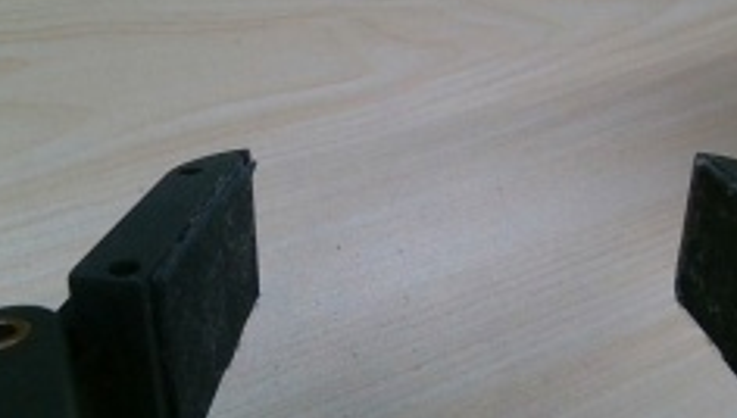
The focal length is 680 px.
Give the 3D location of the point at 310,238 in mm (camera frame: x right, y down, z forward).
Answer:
(-13, 7, 160)

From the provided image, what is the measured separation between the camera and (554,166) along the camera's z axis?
0.183m

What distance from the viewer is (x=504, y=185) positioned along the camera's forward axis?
177 millimetres

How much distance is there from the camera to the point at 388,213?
0.167m

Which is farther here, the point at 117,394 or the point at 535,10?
the point at 535,10

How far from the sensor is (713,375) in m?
0.152

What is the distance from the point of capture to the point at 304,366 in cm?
14.2

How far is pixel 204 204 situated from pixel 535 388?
0.089 m

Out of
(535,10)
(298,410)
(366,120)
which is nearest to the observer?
(298,410)

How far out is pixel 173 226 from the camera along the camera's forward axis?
8.4 centimetres

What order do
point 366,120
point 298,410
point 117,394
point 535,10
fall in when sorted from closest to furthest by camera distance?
point 117,394, point 298,410, point 366,120, point 535,10

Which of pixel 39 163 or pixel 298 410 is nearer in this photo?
pixel 298 410

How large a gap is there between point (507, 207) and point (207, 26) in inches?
3.89

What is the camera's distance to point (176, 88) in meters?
0.181

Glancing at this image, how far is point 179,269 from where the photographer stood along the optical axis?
0.077m

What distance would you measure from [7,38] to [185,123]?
0.175ft

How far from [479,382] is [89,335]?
0.299 feet

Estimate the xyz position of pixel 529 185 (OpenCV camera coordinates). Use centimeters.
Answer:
(4.3, -0.6, 17.8)

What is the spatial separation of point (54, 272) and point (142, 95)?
5.3 cm

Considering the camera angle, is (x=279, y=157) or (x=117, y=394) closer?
(x=117, y=394)

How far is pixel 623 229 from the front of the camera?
0.568 ft

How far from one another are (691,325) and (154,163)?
0.444ft

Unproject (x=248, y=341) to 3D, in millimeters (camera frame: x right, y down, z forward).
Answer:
(-25, 28, 144)
